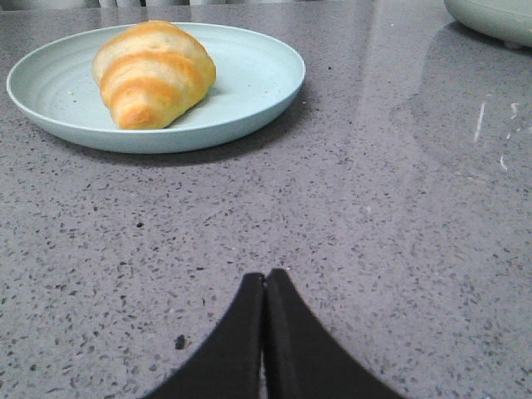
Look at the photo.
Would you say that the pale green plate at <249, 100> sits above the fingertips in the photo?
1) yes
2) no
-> 1)
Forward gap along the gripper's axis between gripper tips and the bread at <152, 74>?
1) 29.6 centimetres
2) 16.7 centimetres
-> 2)
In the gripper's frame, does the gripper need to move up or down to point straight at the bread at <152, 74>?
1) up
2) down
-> 1)
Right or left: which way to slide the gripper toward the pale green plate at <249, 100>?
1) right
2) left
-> 2)
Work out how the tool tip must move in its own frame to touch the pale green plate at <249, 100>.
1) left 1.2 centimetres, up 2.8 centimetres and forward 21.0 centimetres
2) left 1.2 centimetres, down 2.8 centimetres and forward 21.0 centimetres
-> 1)
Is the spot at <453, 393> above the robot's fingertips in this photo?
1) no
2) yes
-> 1)
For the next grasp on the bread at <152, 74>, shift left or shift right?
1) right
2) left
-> 2)
